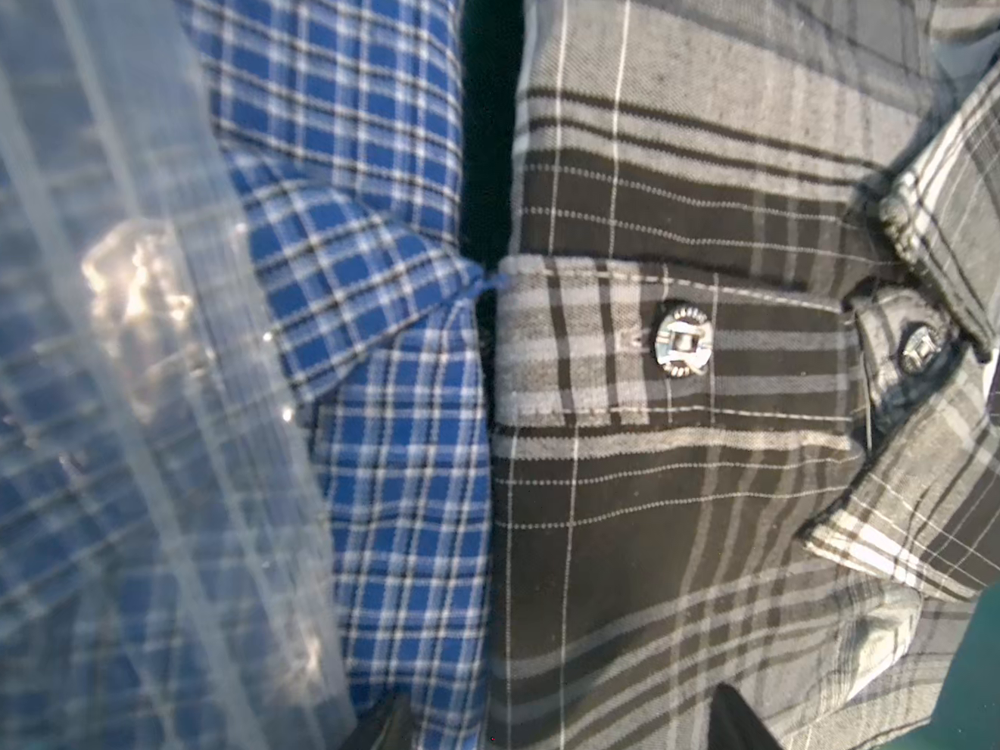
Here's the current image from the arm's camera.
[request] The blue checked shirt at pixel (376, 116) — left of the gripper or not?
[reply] yep
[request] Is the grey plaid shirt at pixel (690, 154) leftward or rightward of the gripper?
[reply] right
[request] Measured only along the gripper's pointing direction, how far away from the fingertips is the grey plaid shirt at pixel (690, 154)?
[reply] 4.2 cm
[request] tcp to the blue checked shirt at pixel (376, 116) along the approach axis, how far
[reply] 2.6 cm
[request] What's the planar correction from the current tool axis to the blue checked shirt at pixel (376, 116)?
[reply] 2.9 cm to the left, 8.6 cm up
